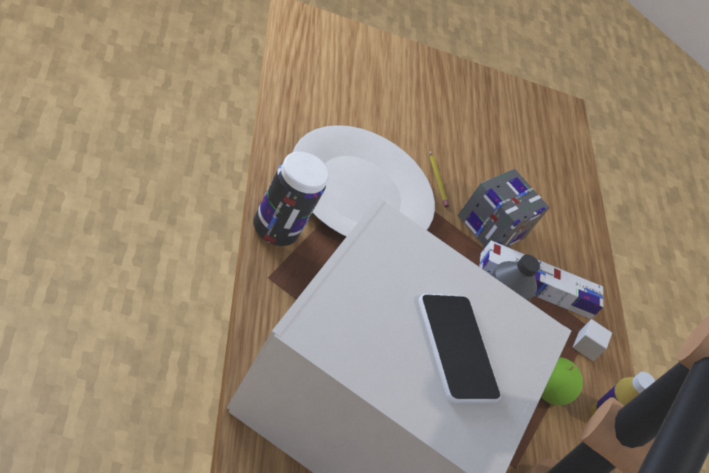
> Depth reading at the cube at (x=592, y=340)? Use feet. Leave out the unit.
5.1
> What depth does the camera see the box at (x=503, y=210) at? Use feet. Leave out the unit.
5.3
> Which has the larger depth value, point (x=1, y=151) or point (x=484, y=213)?
point (x=1, y=151)
